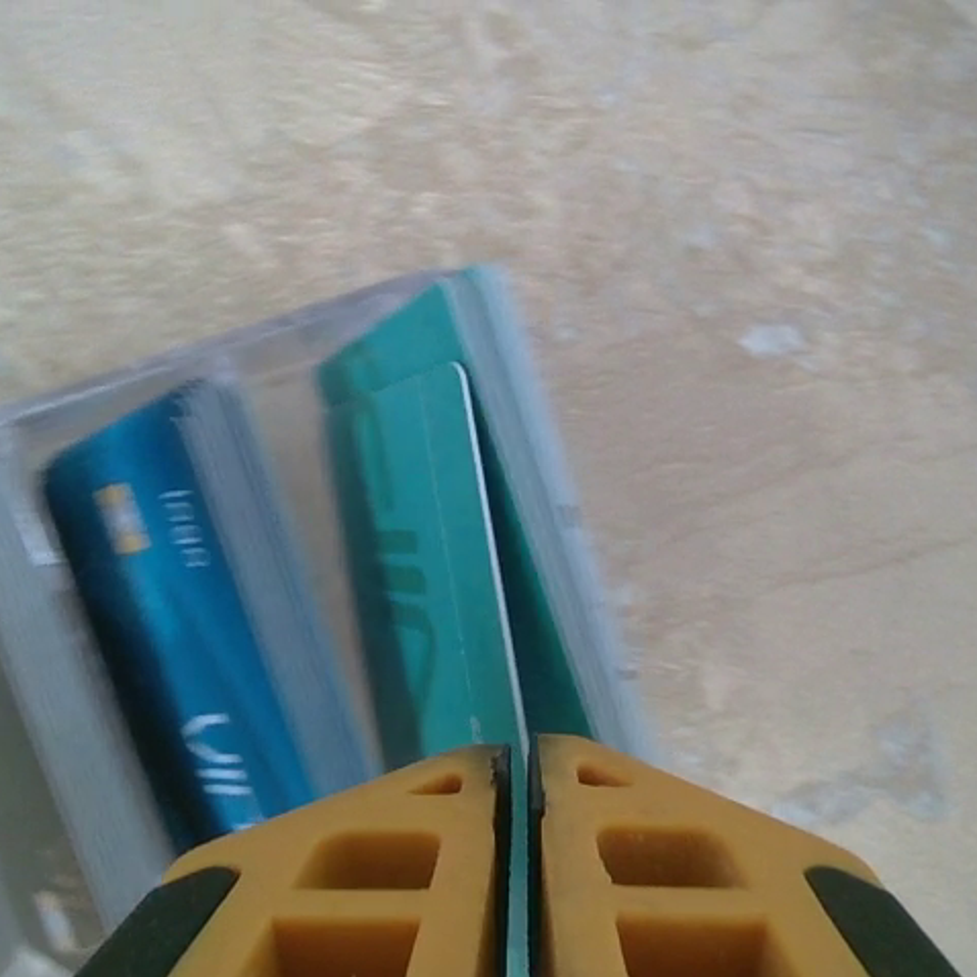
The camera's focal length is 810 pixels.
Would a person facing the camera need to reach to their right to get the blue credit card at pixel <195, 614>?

yes

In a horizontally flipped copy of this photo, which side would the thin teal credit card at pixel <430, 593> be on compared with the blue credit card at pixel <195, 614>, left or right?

left

